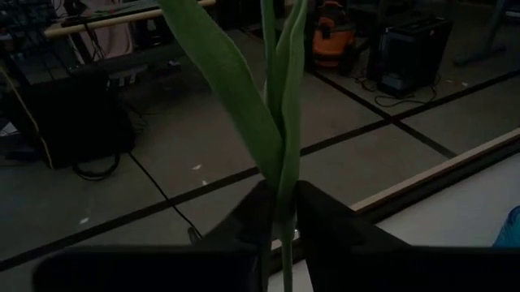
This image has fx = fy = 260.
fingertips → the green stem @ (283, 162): 1.7 cm
